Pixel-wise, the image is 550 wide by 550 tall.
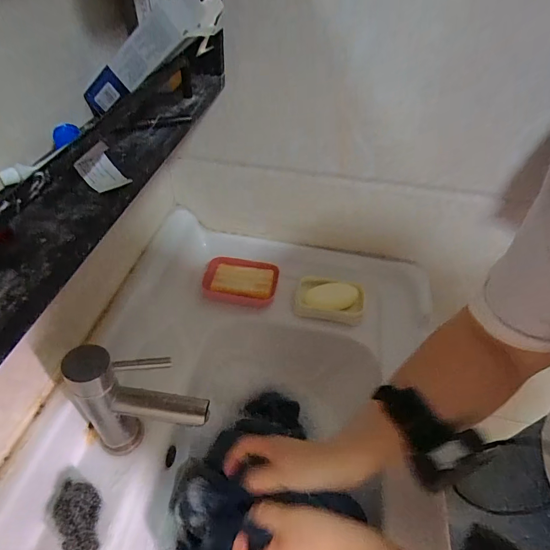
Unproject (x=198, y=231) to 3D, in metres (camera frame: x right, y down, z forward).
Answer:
(-0.149, -0.080, 0.691)

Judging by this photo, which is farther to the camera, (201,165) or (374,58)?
(201,165)

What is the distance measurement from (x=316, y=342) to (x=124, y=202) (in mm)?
414

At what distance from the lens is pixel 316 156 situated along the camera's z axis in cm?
59.4

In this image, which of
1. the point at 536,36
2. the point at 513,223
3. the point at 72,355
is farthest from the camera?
the point at 513,223

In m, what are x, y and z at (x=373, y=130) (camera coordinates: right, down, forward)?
(0.135, -0.199, 0.546)

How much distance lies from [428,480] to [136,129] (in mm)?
443

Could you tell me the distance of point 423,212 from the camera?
0.622 m

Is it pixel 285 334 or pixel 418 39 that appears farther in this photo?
pixel 285 334

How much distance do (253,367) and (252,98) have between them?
41.4 cm

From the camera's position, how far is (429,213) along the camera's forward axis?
61.9 cm

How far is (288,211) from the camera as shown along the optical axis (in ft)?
2.181

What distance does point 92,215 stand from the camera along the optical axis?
0.278 meters

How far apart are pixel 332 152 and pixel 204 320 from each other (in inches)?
13.17

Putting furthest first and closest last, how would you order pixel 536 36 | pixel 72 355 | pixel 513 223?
pixel 513 223
pixel 536 36
pixel 72 355

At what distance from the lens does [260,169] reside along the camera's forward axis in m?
0.630

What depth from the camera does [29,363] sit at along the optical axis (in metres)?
0.364

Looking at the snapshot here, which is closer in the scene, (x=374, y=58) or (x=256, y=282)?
(x=374, y=58)

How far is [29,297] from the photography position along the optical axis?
0.216m

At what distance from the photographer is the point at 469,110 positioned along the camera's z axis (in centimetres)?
51.5

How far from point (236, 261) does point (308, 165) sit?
0.681 feet

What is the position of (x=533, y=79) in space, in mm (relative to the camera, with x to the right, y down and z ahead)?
(304, -228, 485)

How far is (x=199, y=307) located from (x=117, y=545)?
352mm
